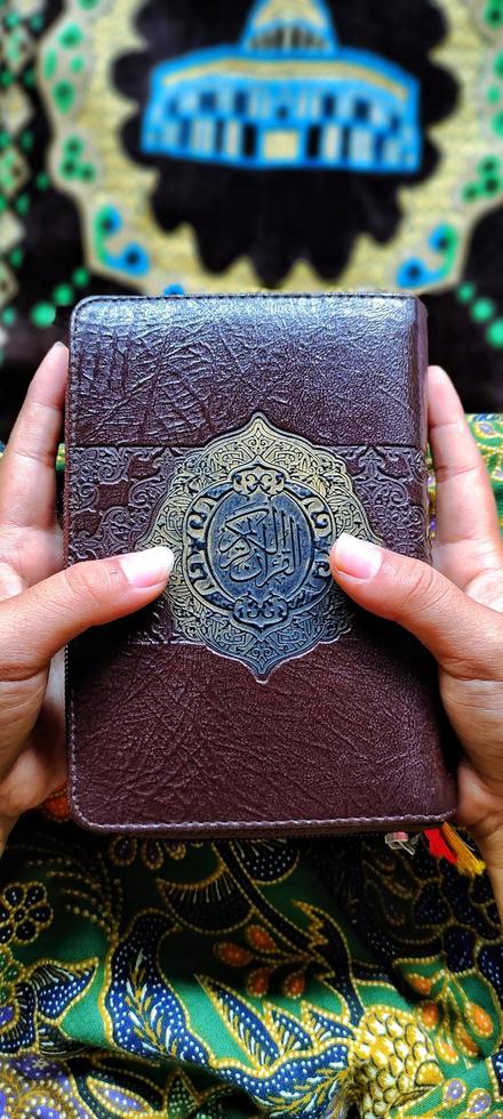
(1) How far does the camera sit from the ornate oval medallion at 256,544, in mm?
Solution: Approximately 368 millimeters.
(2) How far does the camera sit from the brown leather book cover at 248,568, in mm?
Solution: Approximately 368 millimeters.
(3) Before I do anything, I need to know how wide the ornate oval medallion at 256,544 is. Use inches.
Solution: Maybe 2.8 inches.
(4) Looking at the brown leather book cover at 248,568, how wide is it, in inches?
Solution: About 4.3 inches across.
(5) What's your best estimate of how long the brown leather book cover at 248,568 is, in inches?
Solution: 6.4 inches.
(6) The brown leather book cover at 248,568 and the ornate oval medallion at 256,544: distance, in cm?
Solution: Just about 0.8 centimeters.
